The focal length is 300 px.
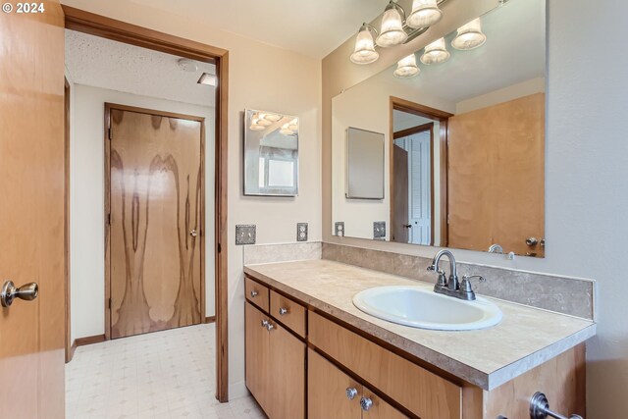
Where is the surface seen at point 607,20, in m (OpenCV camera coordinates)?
(0.87, -0.56, 0.90)

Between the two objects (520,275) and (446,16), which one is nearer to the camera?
(520,275)

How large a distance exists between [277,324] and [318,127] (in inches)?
53.3

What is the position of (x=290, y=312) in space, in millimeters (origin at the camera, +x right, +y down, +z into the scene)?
(-102, 457, 1349)

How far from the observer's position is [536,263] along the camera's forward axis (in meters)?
1.05

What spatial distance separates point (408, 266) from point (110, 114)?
9.13ft

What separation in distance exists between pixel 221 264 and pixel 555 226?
1600 millimetres

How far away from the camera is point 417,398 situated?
77 cm

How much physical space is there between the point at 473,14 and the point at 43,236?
74.6 inches

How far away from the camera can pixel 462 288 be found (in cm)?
112

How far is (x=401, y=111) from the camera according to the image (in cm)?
161

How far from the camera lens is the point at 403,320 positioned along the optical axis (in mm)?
879

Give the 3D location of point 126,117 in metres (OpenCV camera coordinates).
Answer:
(-1.70, -0.83, 2.75)

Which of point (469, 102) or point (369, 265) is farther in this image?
point (369, 265)

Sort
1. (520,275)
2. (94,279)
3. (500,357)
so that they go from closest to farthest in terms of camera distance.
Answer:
1. (500,357)
2. (520,275)
3. (94,279)

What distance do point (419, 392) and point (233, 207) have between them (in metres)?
1.40

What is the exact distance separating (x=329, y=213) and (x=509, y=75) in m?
1.26

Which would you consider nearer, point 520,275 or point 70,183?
point 520,275

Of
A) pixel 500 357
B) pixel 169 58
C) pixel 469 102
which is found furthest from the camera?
pixel 169 58

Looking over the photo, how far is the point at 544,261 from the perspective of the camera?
3.37ft

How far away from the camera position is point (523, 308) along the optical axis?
104cm

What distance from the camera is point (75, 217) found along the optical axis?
254cm

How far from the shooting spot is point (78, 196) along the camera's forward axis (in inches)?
101
